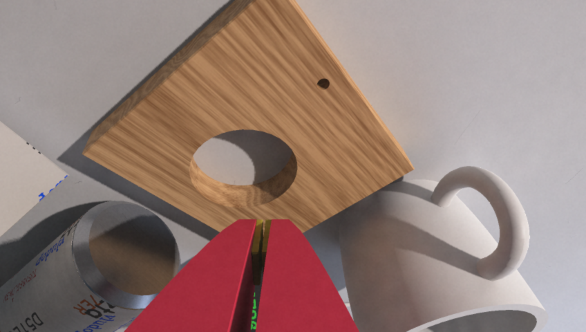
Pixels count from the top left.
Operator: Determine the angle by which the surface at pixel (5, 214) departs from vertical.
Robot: 46 degrees.
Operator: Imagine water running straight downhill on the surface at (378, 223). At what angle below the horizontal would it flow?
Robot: 84 degrees.
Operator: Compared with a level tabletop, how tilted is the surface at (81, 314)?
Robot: 18 degrees.
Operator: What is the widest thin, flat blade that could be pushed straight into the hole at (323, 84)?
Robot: 0.5 cm.
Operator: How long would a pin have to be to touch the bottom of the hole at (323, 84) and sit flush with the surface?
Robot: 0.5 cm.
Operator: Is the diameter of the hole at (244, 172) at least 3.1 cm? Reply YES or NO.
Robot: YES.
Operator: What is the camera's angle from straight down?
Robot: 44 degrees.
